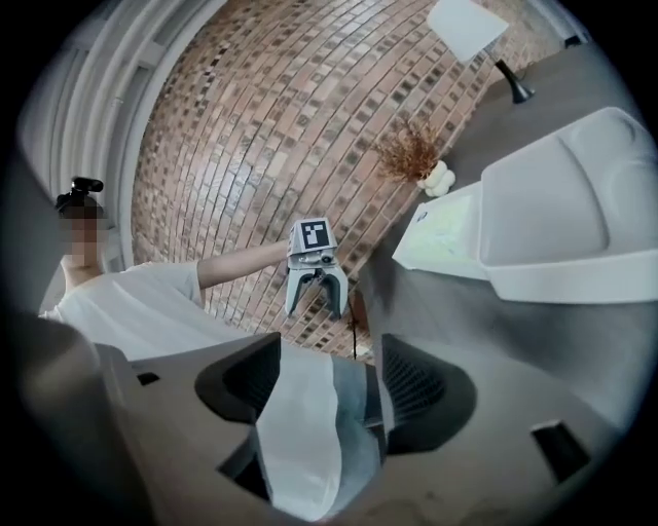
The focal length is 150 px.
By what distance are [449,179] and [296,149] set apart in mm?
539

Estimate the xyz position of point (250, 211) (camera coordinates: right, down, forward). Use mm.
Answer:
(-354, -224, 630)

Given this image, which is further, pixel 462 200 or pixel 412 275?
pixel 412 275

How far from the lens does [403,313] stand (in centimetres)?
31.7

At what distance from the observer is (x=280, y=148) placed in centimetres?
51.7

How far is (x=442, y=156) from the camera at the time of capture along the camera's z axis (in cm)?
47.0

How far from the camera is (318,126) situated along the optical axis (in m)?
0.476

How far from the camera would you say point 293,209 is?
24.29 inches

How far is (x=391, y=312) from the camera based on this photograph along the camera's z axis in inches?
14.03

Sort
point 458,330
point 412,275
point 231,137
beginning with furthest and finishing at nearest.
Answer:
point 231,137
point 412,275
point 458,330

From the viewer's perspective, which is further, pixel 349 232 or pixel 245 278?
pixel 245 278

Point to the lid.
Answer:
[567, 226]

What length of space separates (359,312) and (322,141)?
32.42 inches

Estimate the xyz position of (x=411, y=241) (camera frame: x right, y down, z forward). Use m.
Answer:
(0.161, -0.038, 0.283)

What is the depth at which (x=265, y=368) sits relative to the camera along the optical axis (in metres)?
0.072

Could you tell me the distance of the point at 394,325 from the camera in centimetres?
32.2

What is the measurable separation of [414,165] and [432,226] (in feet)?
0.776

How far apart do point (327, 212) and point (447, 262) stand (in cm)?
48.7

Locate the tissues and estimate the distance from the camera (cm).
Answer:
(441, 231), 20.7 cm

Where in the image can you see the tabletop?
[495, 330]
